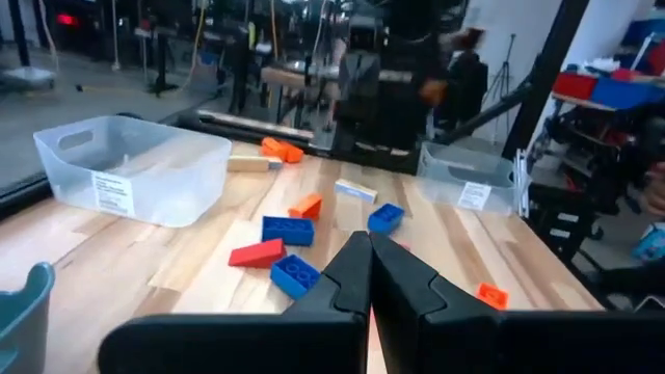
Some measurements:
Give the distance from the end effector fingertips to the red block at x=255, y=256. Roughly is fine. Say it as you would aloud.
Twenty-nine centimetres

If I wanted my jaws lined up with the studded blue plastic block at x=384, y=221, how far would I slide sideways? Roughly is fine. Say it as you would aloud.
Right by six centimetres

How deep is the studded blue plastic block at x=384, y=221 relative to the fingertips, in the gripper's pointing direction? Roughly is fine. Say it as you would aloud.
Thirty-five centimetres

